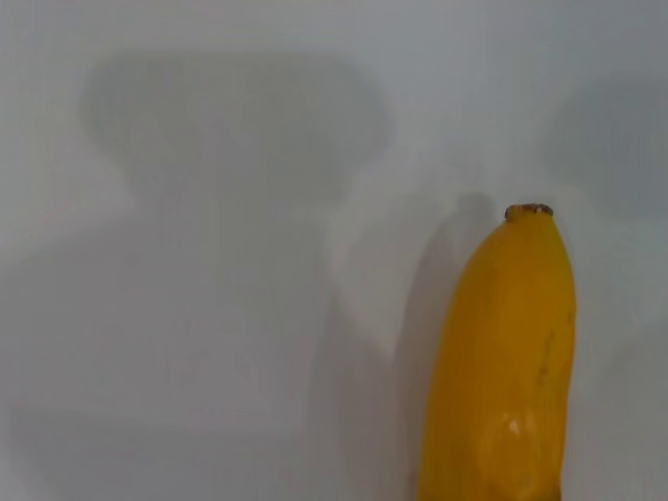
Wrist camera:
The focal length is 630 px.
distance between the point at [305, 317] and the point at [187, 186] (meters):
0.065
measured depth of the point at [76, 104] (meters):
0.232
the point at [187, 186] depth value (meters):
0.233
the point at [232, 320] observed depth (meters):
0.228
